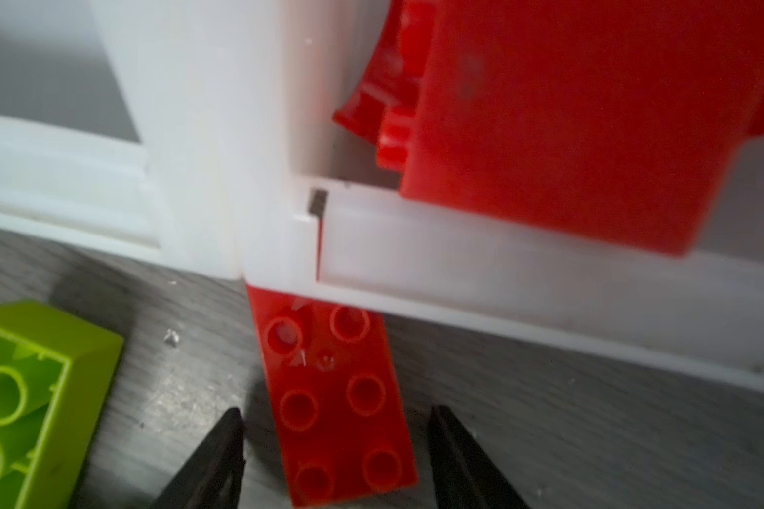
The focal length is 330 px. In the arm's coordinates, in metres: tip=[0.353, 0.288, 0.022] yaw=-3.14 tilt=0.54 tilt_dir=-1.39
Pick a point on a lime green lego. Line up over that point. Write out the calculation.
Lime green lego: pixel (15, 398)
Spot straight below the gripper: (336, 423)
Error right in the image ≈ -0.083 m
Error up in the image ≈ 0.010 m
Image right, in the arm's axes = (cos(yaw), sin(yaw)) = (cos(-3.14), sin(-3.14)) = (-1.000, -0.002)
Image up, in the arm's axes = (-sin(yaw), cos(yaw)) = (0.002, -1.000)
Move = error right * image right + error up * image up = -0.083 * (-1.000, -0.002) + 0.010 * (0.002, -1.000) = (0.083, -0.010) m
New position = tip + move = (0.353, 0.288) + (0.083, -0.010) = (0.436, 0.278) m
Distance to move = sqrt(0.083^2 + (-0.010)^2) = 0.084 m
Lined up to begin with (within 0.02 m)? 0.084 >= 0.02, so no
